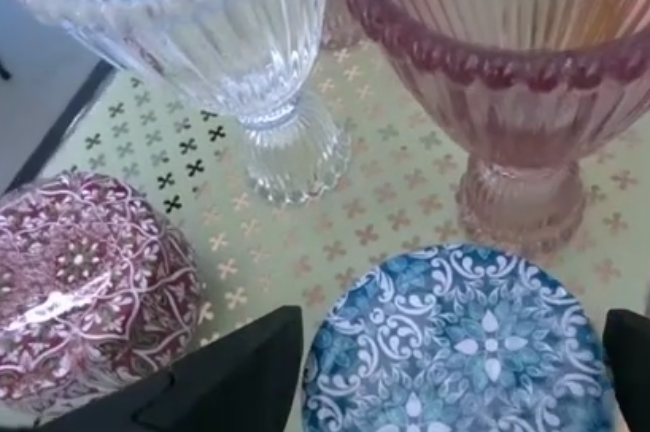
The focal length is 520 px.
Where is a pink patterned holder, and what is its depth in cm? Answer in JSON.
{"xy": [58, 315], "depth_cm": 11.8}
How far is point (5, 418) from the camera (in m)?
0.150
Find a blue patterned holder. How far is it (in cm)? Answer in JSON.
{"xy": [460, 394], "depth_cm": 9.9}
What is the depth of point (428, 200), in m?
0.166
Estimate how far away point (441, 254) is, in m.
0.113
